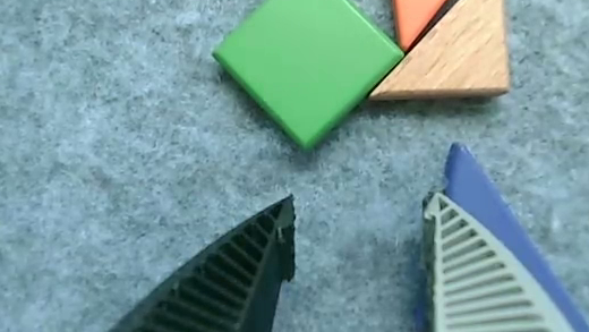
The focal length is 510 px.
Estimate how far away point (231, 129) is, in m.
0.136
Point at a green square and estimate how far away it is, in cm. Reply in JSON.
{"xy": [307, 54], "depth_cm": 12.8}
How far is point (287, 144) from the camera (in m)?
0.136
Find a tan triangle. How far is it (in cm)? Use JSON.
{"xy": [460, 60], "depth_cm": 12.7}
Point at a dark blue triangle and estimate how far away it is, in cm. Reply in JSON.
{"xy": [470, 188], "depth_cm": 12.4}
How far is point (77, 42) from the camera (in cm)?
14.0
